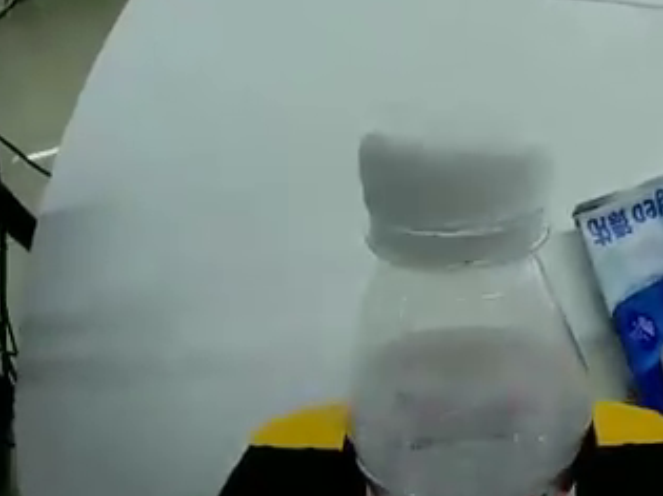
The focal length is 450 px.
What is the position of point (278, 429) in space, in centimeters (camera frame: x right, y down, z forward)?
(-1.5, 4.3, 10.1)

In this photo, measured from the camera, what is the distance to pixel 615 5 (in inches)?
13.40

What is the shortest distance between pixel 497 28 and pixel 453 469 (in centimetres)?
35.4

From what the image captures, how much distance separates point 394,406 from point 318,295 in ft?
0.49

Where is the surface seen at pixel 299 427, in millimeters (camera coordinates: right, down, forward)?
(-10, 43, 102)

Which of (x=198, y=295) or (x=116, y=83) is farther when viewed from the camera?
(x=116, y=83)

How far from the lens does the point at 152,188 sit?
0.28 metres

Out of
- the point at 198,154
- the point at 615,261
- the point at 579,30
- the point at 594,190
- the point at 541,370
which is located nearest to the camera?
the point at 541,370

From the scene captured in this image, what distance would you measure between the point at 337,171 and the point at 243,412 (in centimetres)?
14.7

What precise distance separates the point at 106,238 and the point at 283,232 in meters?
0.12

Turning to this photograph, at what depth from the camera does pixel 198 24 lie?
1.189ft

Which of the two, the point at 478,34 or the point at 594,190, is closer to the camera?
the point at 594,190

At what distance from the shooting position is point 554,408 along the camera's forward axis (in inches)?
2.85

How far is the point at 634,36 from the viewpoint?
31.3cm

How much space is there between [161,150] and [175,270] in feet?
0.31

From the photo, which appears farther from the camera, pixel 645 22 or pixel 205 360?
pixel 645 22

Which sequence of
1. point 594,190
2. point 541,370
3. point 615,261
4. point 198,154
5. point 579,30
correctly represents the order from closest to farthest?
point 541,370, point 615,261, point 594,190, point 198,154, point 579,30

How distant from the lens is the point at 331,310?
224 mm

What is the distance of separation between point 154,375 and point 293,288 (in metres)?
0.09

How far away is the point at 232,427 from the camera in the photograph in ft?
0.66

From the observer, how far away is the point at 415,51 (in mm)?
312

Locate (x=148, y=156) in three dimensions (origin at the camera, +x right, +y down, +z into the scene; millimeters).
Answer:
(-132, -59, 290)

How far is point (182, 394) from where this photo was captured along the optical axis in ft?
0.70
